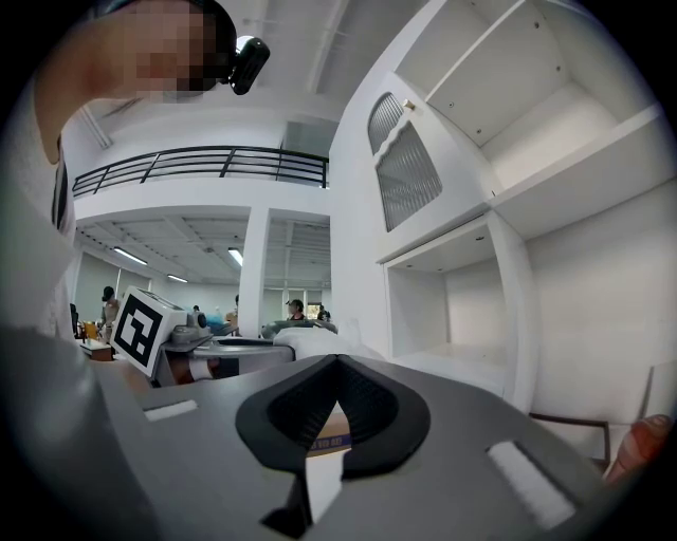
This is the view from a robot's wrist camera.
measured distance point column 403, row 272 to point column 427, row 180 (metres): 0.24
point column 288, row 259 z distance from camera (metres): 3.49
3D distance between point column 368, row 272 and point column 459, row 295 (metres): 0.59
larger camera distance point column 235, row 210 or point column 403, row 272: point column 235, row 210
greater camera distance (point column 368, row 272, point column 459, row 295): point column 368, row 272
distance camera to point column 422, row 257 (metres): 0.33
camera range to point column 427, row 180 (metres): 0.27
